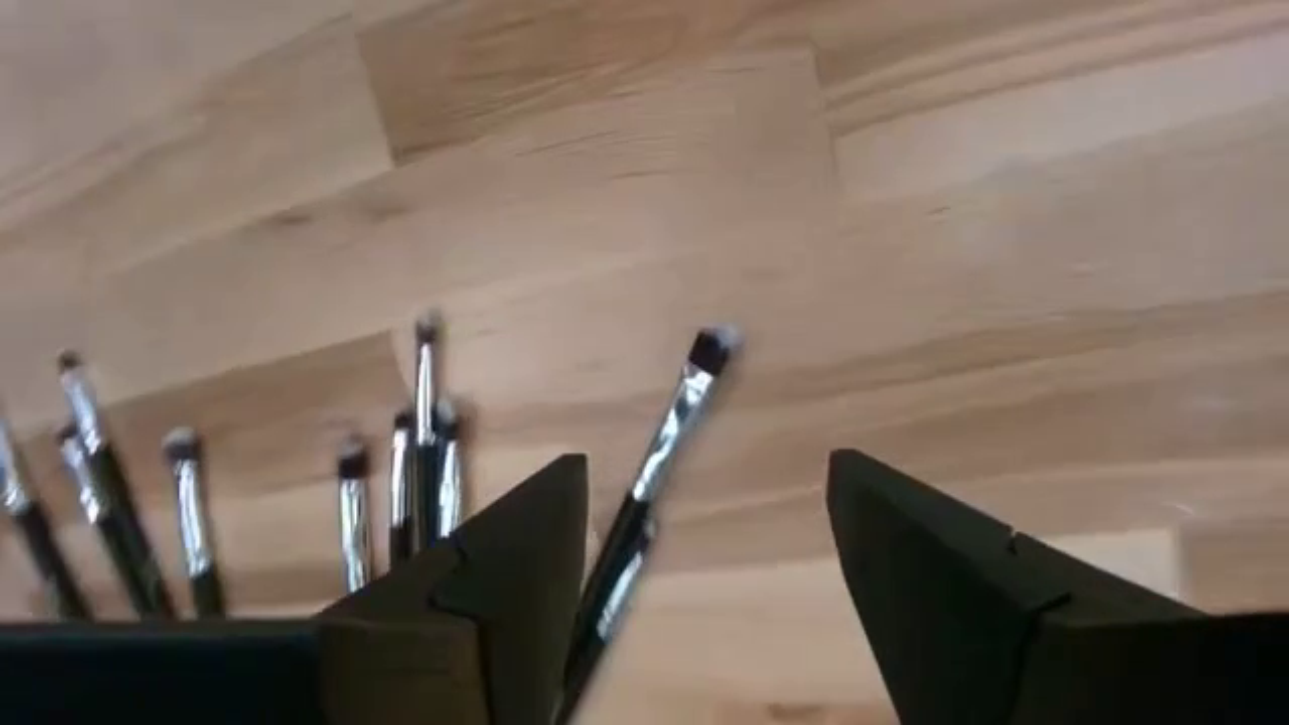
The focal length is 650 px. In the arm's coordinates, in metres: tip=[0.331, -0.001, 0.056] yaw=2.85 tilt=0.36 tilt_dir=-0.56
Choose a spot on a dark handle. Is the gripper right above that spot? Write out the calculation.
Dark handle: pixel (33, 522)
Where the gripper would land: (784, 377)
Offset right in the image ≈ -0.307 m
Offset up in the image ≈ -0.089 m
Image right, in the arm's axes = (cos(yaw), sin(yaw)) = (cos(2.85), sin(2.85)) = (-0.958, 0.287)
Image up, in the arm's axes = (-sin(yaw), cos(yaw)) = (-0.287, -0.958)
Move = offset right · image right + offset up · image up = -0.307 · (-0.958, 0.287) + (-0.089) · (-0.287, -0.958) = (0.320, -0.003) m
Target = tip + move = (0.331, -0.001) + (0.320, -0.003) = (0.651, -0.004) m
Length of the move = √(0.320² + (-0.003)²) = 0.320 m
Lined up (within 0.02 m)? 0.320 ≥ 0.02, so no
